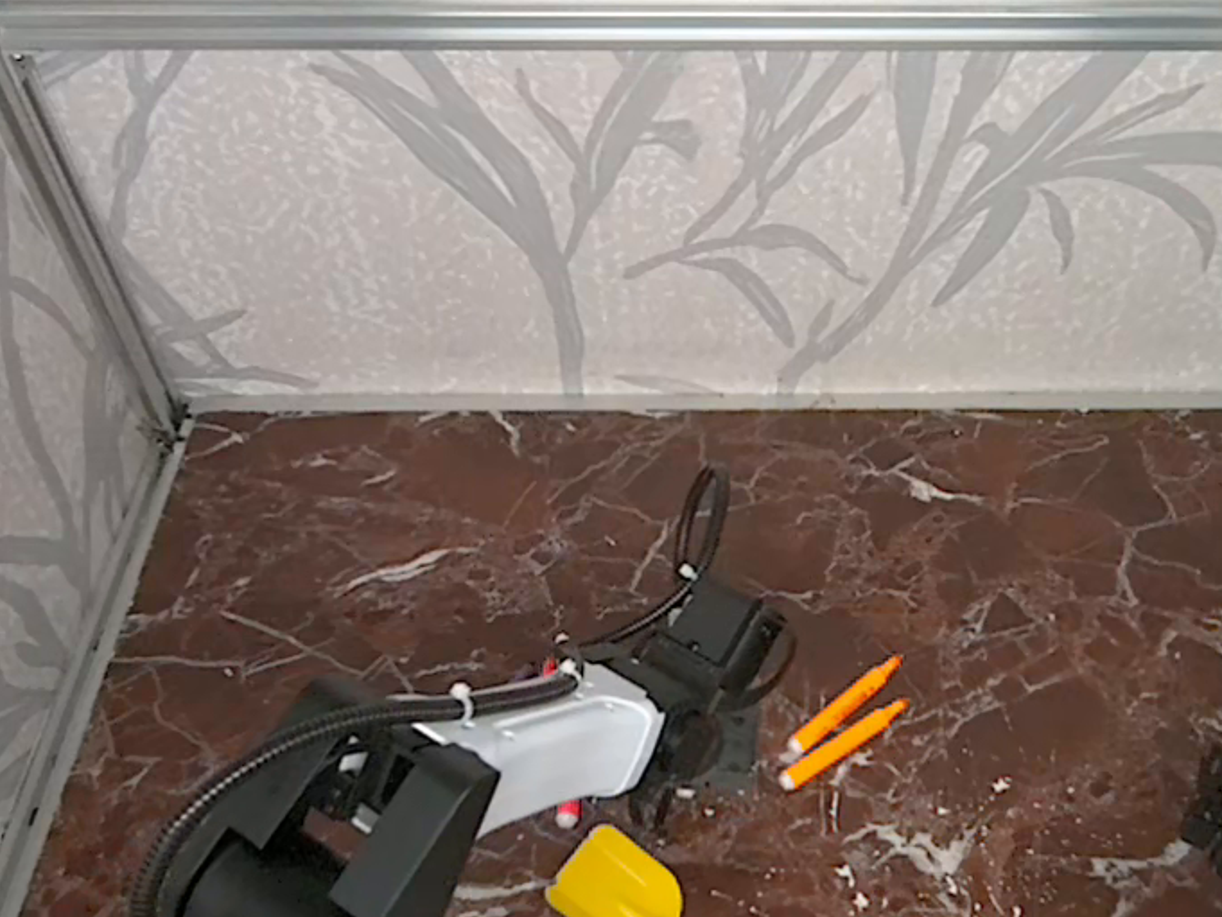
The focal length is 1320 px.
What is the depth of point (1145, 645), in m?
1.08
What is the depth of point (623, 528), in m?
1.15
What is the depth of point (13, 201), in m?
1.04
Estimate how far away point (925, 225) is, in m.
1.14
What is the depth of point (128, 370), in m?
1.18
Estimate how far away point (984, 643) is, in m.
1.07
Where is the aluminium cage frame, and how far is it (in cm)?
(157, 388), 123.5 cm
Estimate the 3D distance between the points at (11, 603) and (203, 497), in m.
0.18
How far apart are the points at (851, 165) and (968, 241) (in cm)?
13.2
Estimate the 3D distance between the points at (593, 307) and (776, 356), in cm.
17.7
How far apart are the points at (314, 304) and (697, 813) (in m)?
0.58
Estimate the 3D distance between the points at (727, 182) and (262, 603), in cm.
52.2
